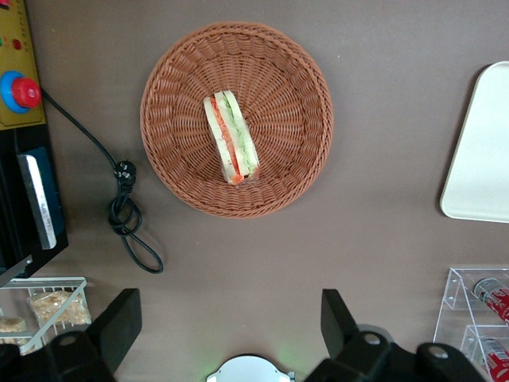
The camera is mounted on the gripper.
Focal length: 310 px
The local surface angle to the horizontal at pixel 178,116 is 2 deg.
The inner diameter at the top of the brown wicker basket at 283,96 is 274 millimetres.
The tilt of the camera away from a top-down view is 18 deg.
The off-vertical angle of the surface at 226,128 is 50 deg.
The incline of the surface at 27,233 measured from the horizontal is 85 deg.
